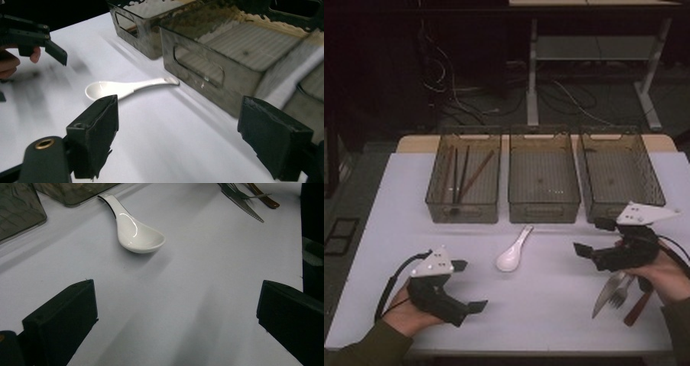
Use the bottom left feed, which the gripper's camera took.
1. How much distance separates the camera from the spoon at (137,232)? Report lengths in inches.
It's about 6.9 inches away.
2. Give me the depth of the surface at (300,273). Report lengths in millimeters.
190 millimeters from the camera.
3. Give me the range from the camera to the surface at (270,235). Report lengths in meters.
It's about 0.229 meters away.
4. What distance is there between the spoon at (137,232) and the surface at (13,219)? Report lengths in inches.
Approximately 4.4 inches.
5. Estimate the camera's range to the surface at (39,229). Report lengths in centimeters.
Close to 16.9 centimeters.
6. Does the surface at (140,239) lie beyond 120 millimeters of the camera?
Yes.
